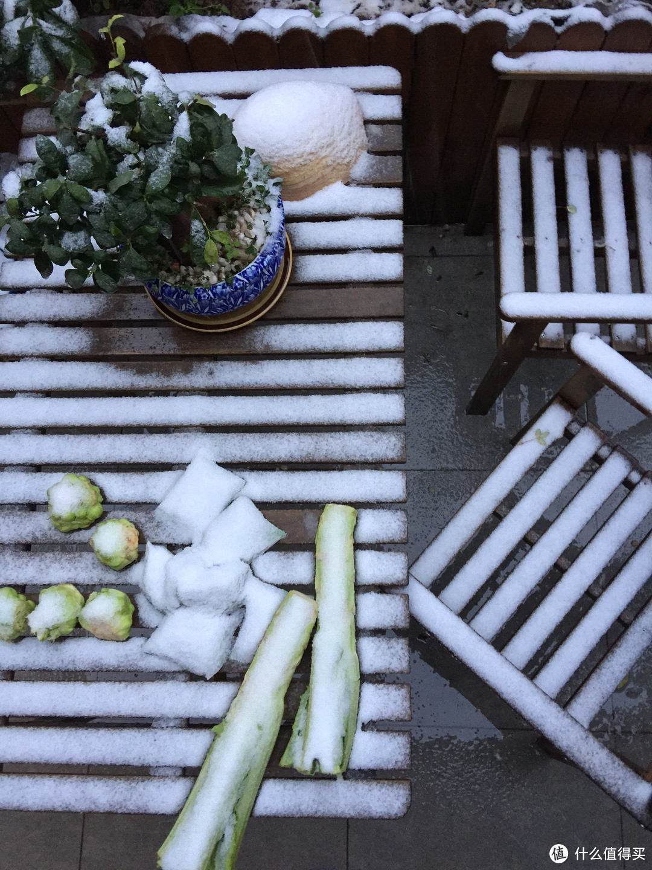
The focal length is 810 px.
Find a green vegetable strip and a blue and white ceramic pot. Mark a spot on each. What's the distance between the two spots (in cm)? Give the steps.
Green vegetable strip: pixel (330, 654), depth ≈ 112.4 cm
Blue and white ceramic pot: pixel (225, 290), depth ≈ 114.0 cm
Offset across the image ≈ 52.5 cm
Depth offset = 114.0 − 112.4 = 1.6 cm
Straight-line distance = √(offset across the image² + depth offset²) = √(52.5² + 1.6²) = 52.5 cm
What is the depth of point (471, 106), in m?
1.575
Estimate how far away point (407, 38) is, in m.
1.420
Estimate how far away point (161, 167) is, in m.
0.958
